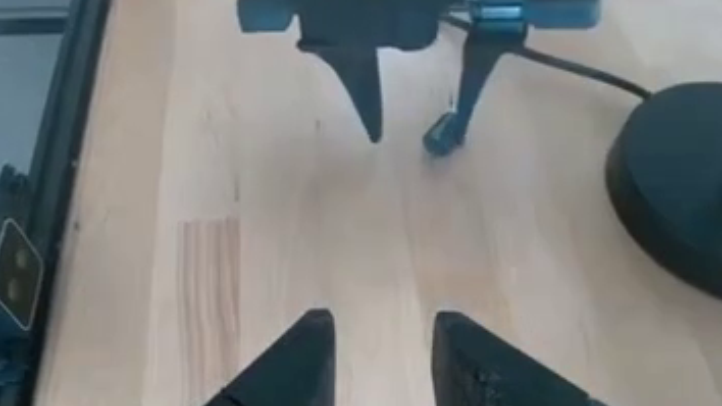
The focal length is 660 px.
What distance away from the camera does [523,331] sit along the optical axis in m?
0.34

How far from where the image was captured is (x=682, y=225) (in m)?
0.36

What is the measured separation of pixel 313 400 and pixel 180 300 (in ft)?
0.91

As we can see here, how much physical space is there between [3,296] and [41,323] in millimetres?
44

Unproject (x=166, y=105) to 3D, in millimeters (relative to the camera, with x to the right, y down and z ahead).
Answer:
(-125, -62, 425)

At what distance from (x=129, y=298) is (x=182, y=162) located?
96 mm

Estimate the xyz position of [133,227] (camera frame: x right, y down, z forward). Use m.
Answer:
(-0.127, 0.014, 0.364)

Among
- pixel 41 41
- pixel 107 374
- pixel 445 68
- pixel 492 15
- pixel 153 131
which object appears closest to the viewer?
pixel 107 374

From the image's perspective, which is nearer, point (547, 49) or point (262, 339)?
point (262, 339)

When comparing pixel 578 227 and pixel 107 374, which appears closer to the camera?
pixel 107 374

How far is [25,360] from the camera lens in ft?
1.00

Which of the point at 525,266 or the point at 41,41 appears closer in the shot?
the point at 525,266

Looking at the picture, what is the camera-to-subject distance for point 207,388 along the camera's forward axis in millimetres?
308

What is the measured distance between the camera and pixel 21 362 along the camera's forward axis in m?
0.30

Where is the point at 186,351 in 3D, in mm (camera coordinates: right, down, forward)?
(-86, 73, 319)

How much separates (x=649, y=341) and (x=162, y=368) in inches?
9.65

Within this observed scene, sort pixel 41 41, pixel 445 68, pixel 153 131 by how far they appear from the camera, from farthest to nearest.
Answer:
pixel 41 41 > pixel 445 68 > pixel 153 131

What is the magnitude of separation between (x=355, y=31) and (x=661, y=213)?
189mm

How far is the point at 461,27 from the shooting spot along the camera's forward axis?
19.14 inches

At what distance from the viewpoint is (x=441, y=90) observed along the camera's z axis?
0.45 metres

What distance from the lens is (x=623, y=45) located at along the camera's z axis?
0.50m

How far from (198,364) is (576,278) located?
0.20m

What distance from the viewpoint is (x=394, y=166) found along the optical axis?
1.335ft
